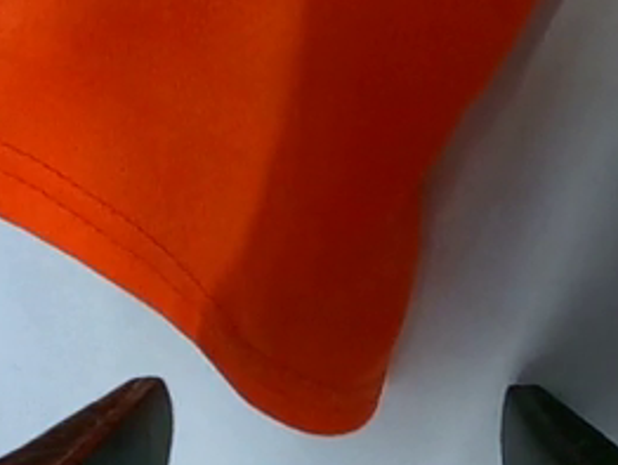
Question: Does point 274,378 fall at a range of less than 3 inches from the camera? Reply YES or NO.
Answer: NO

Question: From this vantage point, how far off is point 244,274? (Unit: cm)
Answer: 14.7 centimeters

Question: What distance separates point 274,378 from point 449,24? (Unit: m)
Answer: 0.063 meters

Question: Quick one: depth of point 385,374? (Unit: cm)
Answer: 15.1 centimeters

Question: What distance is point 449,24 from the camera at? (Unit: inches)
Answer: 4.5 inches

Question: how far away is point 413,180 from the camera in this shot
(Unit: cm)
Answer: 13.0 centimeters

